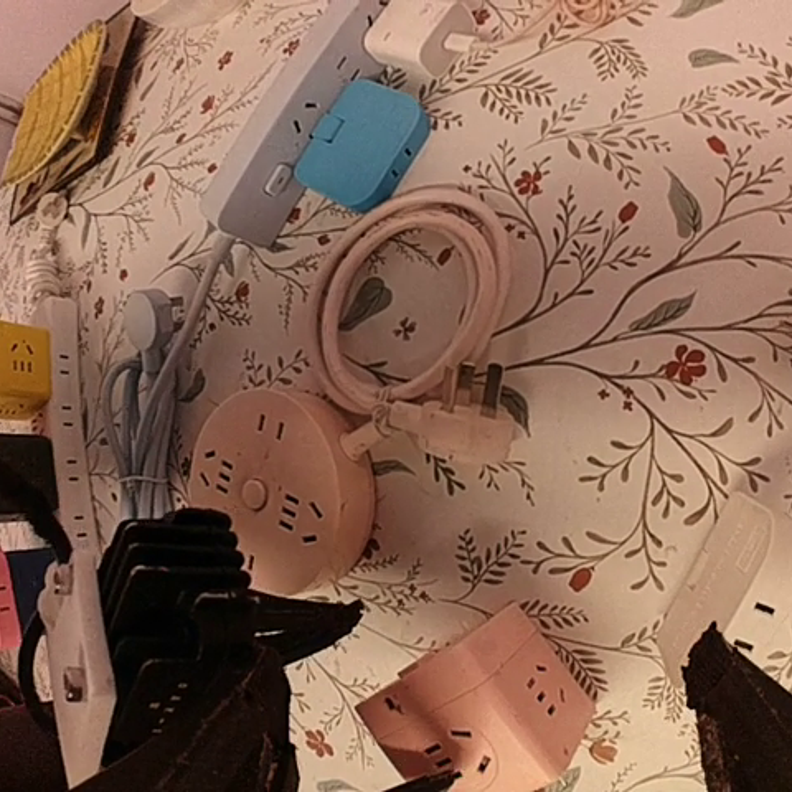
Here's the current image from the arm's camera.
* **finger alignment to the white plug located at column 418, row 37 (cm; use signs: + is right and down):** [-3.2, -14.5]
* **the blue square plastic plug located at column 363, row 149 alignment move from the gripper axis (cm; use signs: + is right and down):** [-5.8, -8.7]
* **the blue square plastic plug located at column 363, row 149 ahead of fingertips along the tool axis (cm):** 21.9
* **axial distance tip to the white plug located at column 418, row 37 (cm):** 22.9
